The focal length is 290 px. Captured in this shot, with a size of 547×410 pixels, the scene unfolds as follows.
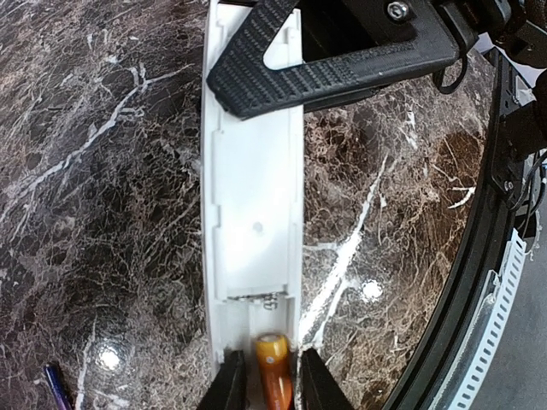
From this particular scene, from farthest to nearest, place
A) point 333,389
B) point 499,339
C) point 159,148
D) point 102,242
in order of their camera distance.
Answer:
1. point 499,339
2. point 159,148
3. point 102,242
4. point 333,389

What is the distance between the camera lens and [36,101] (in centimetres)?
19.9

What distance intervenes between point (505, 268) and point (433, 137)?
0.585ft

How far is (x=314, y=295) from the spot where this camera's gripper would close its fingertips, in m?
0.127

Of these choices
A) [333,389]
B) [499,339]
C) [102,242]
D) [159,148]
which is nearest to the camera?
[333,389]

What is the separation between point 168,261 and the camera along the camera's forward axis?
199mm

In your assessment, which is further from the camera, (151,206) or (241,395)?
(151,206)

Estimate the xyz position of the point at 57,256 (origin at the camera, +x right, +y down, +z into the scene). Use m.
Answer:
(-0.158, 0.038, 0.181)

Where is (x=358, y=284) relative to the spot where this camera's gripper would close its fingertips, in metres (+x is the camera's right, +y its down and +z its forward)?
(0.072, 0.009, 0.130)

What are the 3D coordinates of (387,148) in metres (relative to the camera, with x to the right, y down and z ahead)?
(0.113, -0.054, 0.255)

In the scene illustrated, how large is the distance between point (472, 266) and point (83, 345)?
1.189 feet

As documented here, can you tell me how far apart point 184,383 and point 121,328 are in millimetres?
60

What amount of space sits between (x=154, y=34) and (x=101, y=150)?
0.415 ft

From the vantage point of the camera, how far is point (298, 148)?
0.271 ft

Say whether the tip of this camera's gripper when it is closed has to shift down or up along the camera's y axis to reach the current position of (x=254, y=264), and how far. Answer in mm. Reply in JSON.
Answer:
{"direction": "up", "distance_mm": 38}

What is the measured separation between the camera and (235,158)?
0.078 metres

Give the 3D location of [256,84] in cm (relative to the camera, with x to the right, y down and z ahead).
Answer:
(-0.2, -3.2, 7.2)

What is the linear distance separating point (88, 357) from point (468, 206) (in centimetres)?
37.9

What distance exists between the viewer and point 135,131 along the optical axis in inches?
8.37

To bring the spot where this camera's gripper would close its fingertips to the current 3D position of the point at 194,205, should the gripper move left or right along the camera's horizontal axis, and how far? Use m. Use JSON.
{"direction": "left", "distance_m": 0.055}

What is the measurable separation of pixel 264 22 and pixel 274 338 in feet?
0.308

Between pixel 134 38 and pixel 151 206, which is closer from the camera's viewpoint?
pixel 151 206

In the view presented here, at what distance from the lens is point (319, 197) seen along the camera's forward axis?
0.231 metres

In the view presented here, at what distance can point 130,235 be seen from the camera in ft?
0.645

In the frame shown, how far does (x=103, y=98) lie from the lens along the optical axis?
21.2 cm

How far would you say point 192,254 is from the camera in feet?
0.666

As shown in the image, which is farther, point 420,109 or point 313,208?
point 420,109
